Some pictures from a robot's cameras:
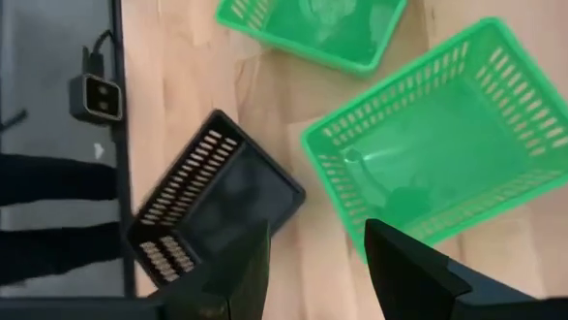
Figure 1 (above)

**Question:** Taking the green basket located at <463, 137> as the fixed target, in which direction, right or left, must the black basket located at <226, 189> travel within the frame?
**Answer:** right

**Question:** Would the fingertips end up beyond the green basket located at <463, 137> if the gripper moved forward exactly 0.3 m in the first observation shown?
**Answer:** yes

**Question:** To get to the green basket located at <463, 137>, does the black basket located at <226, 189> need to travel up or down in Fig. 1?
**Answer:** up

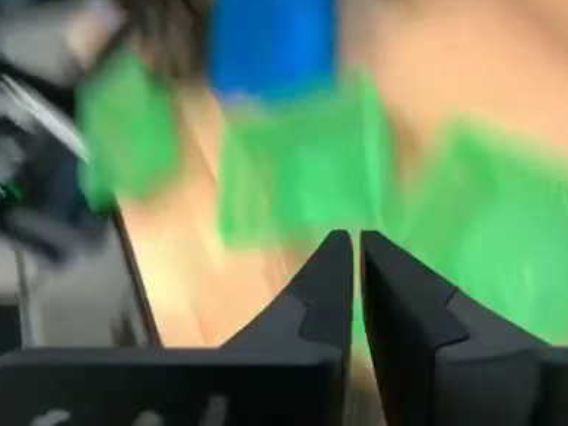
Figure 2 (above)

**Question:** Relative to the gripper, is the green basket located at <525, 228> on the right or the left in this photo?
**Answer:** right

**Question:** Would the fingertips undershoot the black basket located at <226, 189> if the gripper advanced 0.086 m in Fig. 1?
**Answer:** yes

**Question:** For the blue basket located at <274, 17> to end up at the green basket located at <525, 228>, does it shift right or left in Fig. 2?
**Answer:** right

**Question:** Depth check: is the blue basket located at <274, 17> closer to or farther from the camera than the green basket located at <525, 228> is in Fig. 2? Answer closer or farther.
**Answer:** farther

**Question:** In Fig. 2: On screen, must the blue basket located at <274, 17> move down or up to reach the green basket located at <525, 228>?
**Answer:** down

